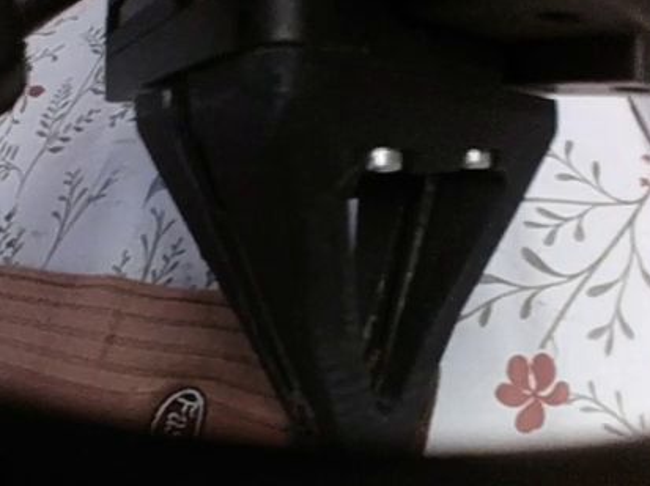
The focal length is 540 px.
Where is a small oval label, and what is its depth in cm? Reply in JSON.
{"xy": [180, 409], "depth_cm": 11.8}
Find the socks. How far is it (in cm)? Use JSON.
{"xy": [43, 342], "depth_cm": 13.4}
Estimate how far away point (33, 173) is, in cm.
17.5
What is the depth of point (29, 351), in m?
0.134
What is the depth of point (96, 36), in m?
0.218
